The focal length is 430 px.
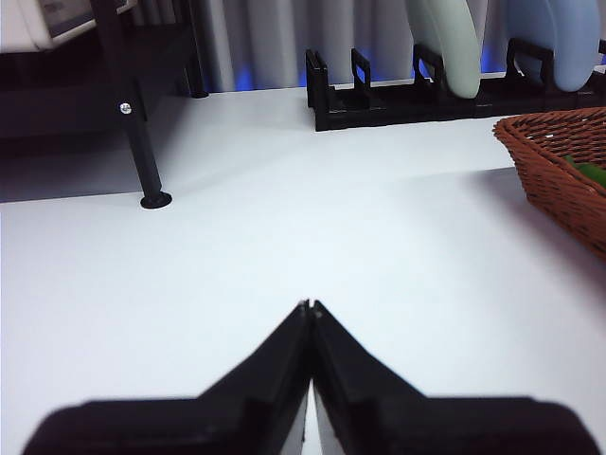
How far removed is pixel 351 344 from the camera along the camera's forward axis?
0.327 feet

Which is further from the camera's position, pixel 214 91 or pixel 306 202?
pixel 214 91

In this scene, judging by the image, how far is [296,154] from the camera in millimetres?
501

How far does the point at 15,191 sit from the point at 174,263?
0.24m

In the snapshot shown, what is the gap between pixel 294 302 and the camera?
289 millimetres

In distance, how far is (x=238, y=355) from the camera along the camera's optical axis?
0.25 meters

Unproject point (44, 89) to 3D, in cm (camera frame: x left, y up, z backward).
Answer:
(20.3, 10.6, -33.0)

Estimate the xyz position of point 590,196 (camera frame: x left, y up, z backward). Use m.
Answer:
(-0.180, 0.020, -0.279)

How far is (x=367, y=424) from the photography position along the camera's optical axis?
6.0cm

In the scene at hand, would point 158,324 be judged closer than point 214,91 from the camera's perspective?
Yes

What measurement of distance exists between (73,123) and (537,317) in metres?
0.37

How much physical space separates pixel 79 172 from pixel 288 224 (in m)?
0.27

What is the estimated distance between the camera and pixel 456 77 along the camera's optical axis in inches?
21.29

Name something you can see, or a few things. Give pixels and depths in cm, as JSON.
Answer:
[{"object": "basket", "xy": [554, 161], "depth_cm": 31.0}]

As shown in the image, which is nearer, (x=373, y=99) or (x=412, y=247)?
(x=412, y=247)

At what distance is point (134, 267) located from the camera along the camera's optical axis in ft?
1.08

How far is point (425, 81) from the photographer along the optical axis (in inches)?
24.96

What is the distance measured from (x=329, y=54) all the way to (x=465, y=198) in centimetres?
46.7
